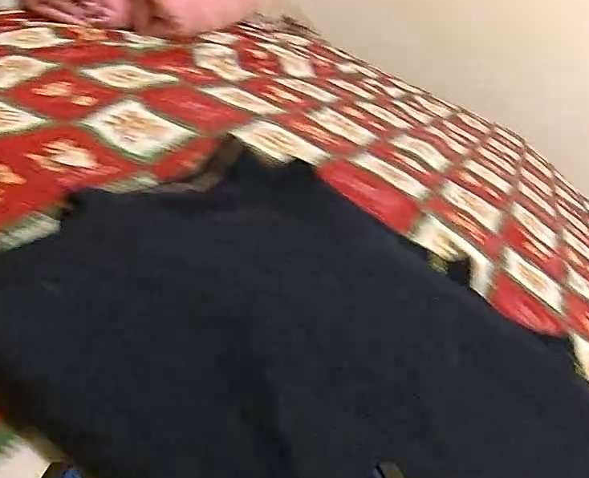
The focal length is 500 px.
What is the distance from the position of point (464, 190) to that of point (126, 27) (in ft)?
1.791

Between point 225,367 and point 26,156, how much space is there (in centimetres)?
23.2

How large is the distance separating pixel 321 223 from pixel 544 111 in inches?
72.26

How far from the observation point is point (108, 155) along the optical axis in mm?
361

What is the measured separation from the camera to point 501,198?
0.667 meters

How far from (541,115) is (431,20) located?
55.9 cm

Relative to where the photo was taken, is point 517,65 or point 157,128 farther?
point 517,65

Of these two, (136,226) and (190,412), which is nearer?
(190,412)

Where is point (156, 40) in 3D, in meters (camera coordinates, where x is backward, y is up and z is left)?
(-0.688, 0.310, 0.195)

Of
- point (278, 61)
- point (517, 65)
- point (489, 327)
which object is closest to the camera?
point (489, 327)

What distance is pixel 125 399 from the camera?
165mm

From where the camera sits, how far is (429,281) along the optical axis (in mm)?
310

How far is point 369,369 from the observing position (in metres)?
0.234

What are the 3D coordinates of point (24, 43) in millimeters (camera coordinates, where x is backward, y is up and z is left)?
(-516, 262, 317)

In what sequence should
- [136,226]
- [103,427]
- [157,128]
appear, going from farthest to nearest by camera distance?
[157,128] > [136,226] > [103,427]

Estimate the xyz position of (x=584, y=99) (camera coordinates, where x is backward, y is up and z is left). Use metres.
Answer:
(-1.697, 0.618, -1.174)

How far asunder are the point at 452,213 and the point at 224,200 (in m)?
0.286

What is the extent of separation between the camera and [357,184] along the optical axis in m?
0.452

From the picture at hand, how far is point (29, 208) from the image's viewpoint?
266mm

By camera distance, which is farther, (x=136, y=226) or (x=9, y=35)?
(x=9, y=35)

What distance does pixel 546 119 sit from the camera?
178.4cm

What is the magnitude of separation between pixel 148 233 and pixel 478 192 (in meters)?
0.515

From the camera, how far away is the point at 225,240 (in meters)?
0.281
